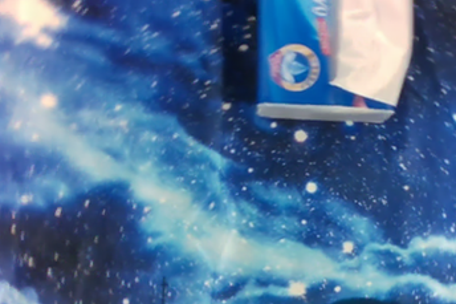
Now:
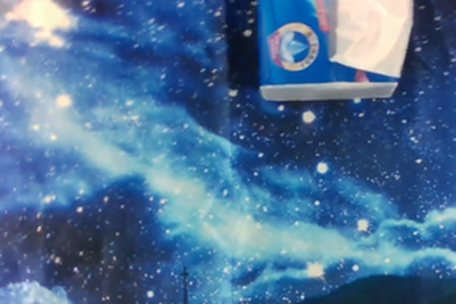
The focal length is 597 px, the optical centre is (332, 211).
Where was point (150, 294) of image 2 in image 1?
[125, 302]
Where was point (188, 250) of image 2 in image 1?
[169, 260]
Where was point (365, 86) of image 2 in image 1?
[362, 112]
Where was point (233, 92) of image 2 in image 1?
[227, 105]
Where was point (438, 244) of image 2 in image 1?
[419, 271]
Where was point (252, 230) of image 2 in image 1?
[237, 244]
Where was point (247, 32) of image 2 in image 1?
[243, 47]
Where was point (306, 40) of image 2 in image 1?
[307, 62]
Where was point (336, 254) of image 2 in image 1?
[319, 274]
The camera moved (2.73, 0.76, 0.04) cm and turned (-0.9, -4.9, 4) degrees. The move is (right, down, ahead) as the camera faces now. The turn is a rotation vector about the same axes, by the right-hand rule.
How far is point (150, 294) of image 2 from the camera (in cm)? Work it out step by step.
Same point in image 1: (125, 302)
Lens distortion: small
Corrected for the turn = (125, 302) rotated by (0.9, 4.9, -4) degrees = (187, 302)
Shift in x = 187 − 150 = 37 px
Pixels from centre = 187 − 332 = -145 px
Depth = (focal length × move right − pixels from centre × move ahead) / shift = (597 × 2.73 − (-145) × 0.04) / 37 = (1629.81 − (-5.8)) / 37 = 1635.61 / 37 = 44.2 cm
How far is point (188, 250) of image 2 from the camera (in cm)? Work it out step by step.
Same point in image 1: (169, 260)
Lens distortion: small
Corrected for the turn = (169, 260) rotated by (0.9, 4.9, -4) degrees = (226, 259)
Shift in x = 226 − 188 = 38 px
Pixels from centre = 226 − 332 = -106 px
Depth = (focal length × move right − pixels from centre × move ahead) / shift = (597 × 2.73 − (-106) × 0.04) / 38 = (1629.81 − (-4.24)) / 38 = 1634.05 / 38 = 43.0 cm
